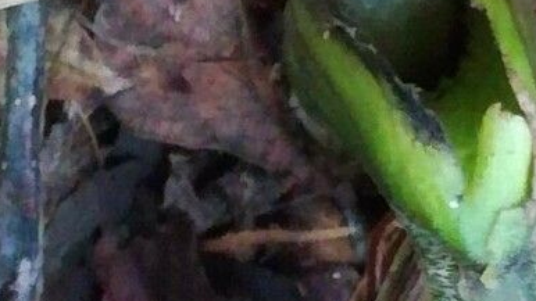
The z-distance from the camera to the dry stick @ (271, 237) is eighteen centimetres.
